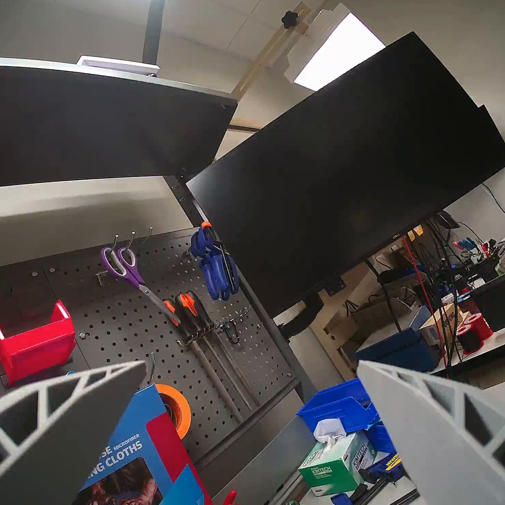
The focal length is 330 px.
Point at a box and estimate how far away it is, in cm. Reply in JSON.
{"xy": [331, 471], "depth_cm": 64.2}
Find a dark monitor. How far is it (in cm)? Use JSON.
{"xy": [382, 148], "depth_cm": 65.0}
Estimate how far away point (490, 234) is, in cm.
190.9
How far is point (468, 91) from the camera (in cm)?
186.8
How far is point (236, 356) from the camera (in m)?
0.801
